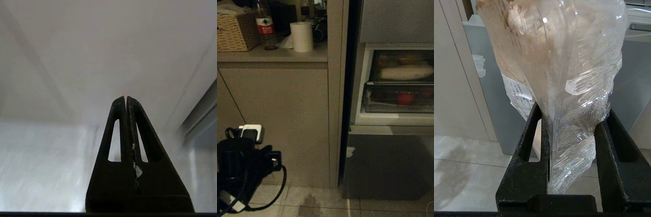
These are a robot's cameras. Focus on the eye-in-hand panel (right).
depth of point 462,176: 104 cm
line length point 462,176 to point 508,136: 34 cm
distance camera to point 508,136: 96 cm
depth reading for point 487,142: 116 cm
point 630,69 distance from viewpoint: 57 cm
point 645,144 depth estimate: 99 cm
est. distance point 645,144 to point 492,150: 83 cm
3D distance between point 630,69 and point 487,142: 89 cm
